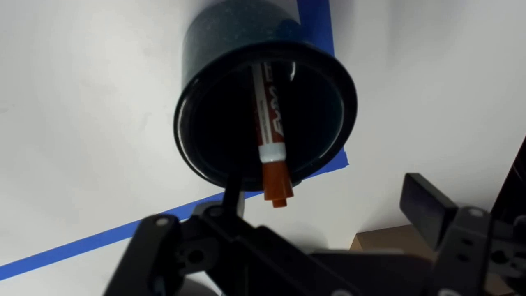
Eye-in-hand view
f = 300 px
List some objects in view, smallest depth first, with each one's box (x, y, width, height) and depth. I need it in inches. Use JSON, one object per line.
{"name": "orange marker", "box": [252, 62, 41, 146], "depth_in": 7.1}
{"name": "blue tape", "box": [0, 0, 348, 280], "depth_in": 8.9}
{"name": "brown cardboard box", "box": [350, 225, 163, 71], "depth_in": 17.4}

